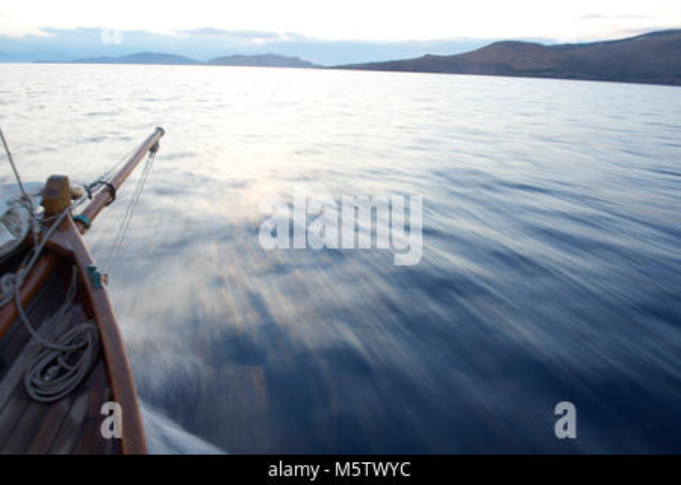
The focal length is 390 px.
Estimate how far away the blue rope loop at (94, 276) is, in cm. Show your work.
Edge pixels: (91, 264), (100, 289)
True size: about 23.9 cm
Apparent size = sqrt((100 - 91)^2 + (289 - 264)^2) = 27 px
Distance = focal length * true size / apparent size = 390 * 23.9 / 27 = 345.2 cm
